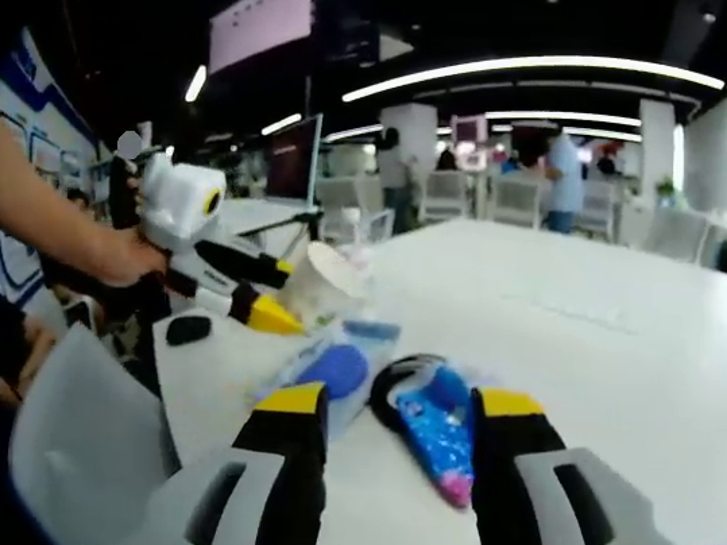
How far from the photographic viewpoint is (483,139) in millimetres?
2975

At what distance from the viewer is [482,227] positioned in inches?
39.76

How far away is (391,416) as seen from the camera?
272 mm

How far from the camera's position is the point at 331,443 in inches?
10.01

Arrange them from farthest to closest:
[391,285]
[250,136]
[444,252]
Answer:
[250,136]
[444,252]
[391,285]

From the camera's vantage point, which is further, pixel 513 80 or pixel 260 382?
pixel 513 80

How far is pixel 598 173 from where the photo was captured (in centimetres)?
375.3

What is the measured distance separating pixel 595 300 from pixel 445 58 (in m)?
4.387

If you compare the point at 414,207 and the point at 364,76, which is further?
the point at 364,76

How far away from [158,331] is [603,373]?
76.5 centimetres

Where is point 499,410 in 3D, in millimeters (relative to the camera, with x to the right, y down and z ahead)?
(45, 47, 80)

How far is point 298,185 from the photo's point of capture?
2.365 feet

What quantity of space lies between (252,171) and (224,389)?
5.405 m

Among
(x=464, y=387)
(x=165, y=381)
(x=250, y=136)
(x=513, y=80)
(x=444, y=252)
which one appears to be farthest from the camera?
(x=250, y=136)

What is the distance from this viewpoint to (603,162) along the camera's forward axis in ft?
11.842

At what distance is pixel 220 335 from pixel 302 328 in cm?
30.2

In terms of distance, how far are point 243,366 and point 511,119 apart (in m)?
6.130

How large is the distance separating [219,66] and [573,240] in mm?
1305

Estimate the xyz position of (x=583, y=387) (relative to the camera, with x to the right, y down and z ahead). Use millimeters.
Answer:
(264, 147, 253)

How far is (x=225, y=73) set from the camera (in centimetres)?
64.5

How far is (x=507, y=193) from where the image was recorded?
2315 millimetres

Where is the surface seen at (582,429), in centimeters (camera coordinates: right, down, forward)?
(22.3, 17.1, 20.1)

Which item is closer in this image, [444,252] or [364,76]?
[444,252]
